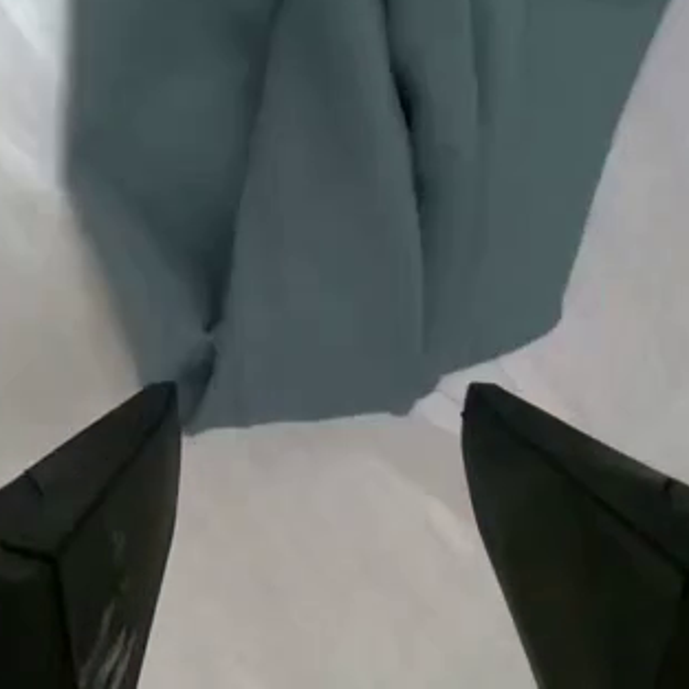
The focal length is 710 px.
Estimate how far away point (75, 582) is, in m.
0.06
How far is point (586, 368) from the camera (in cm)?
20.7
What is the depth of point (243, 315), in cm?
17.3
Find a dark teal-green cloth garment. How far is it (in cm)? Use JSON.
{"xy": [265, 42], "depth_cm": 16.8}
